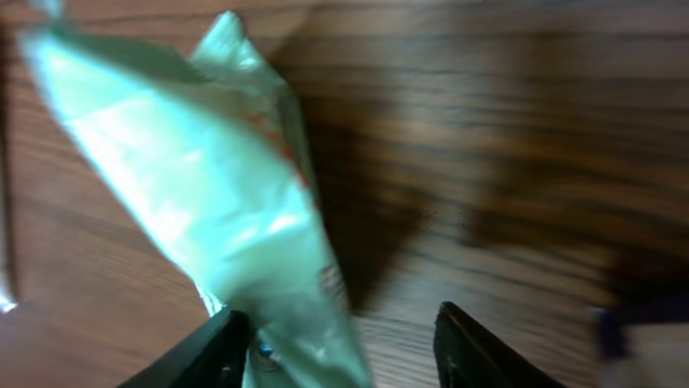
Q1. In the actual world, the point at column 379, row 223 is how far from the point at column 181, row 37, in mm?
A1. Just about 95 millimeters.

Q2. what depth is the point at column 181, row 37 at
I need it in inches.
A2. Roughly 4.8 inches.

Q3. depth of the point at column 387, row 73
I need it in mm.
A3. Approximately 101 millimeters.

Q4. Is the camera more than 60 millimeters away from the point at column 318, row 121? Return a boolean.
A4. true

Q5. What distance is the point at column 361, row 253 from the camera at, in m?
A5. 0.126 meters.

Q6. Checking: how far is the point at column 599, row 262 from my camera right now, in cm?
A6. Somewhere near 9.8 centimeters.

